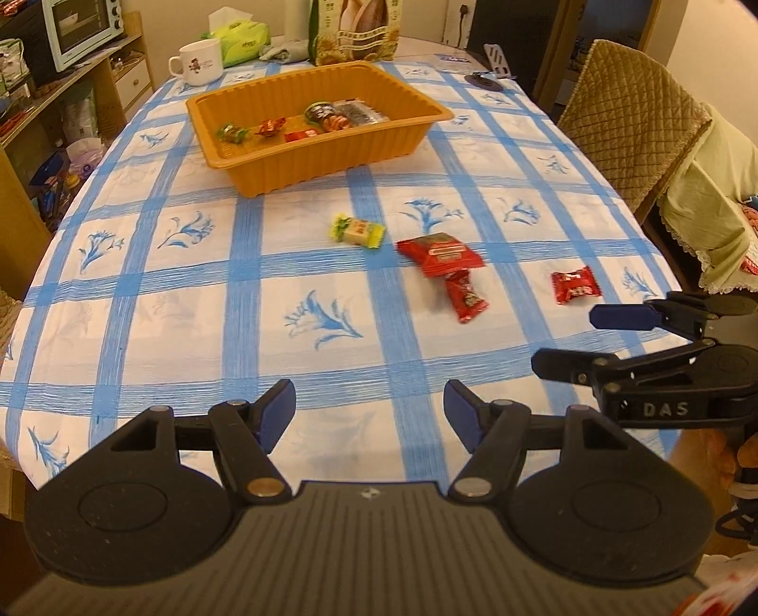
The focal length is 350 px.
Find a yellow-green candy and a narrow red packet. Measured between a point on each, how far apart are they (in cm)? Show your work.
Yellow-green candy: at (358, 231), depth ≈ 31.1 cm
Narrow red packet: at (464, 295), depth ≈ 27.5 cm
Offset in the image plane ≈ 10.3 cm
Depth offset = 31.1 − 27.5 = 3.6 cm
Distance = √(offset in the image plane² + depth offset²) = √(10.3² + 3.6²) = 10.9 cm
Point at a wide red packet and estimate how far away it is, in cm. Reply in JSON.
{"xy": [437, 252], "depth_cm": 26.9}
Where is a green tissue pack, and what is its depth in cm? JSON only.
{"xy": [241, 40], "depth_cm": 57.3}
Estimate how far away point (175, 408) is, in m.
0.22
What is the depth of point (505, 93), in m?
0.60
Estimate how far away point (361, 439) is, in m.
0.22
